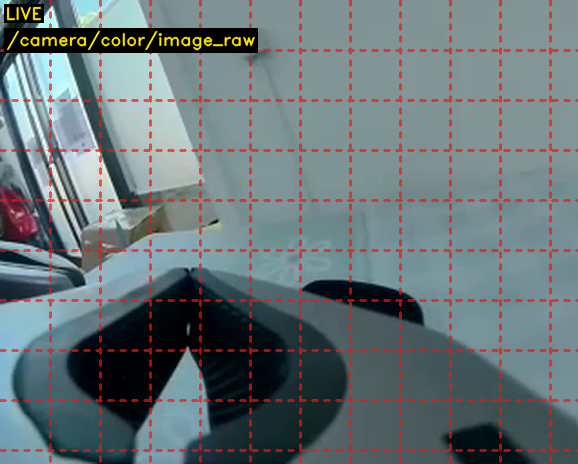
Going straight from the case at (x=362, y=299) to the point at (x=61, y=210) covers 107.8 inches.
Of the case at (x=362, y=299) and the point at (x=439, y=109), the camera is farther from the point at (x=439, y=109).
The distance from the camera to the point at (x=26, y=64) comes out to 51.0 inches.
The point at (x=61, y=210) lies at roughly 79.8 inches from the camera.
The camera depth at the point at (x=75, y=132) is 60.0 inches.
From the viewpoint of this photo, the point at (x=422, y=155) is 31.6 inches away.
